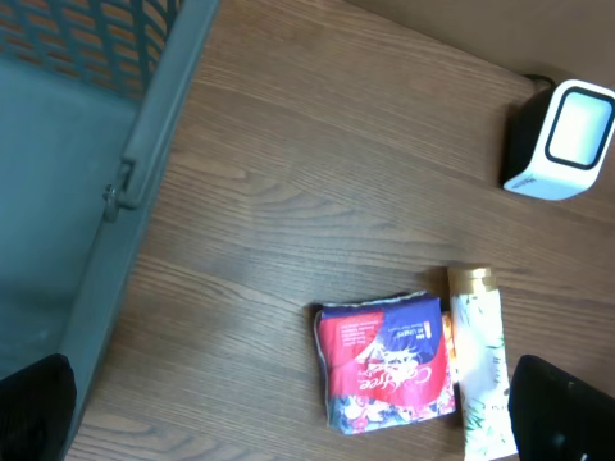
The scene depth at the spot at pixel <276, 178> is 48 cm.
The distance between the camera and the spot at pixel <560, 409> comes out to 8 cm.
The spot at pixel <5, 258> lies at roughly 40 cm from the camera.
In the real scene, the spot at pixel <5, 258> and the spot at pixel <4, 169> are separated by 9 cm, point to point.
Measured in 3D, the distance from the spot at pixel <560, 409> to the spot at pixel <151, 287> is 41 cm.
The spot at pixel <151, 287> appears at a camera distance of 43 cm.
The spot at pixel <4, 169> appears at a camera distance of 41 cm.
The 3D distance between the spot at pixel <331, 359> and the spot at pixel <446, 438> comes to 19 cm.
